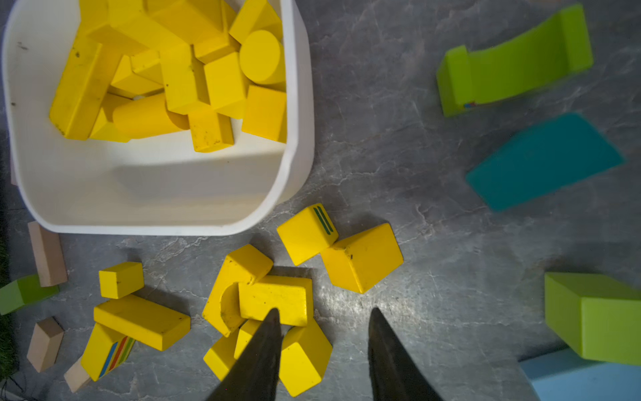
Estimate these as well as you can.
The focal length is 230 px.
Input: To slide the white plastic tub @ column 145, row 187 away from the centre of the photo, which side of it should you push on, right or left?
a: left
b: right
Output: b: right
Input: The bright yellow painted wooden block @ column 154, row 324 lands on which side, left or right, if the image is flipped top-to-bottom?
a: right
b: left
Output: b: left
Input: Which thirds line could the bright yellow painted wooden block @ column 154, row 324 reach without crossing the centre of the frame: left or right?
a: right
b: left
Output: b: left
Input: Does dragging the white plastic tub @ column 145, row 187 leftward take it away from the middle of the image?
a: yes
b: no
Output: a: yes
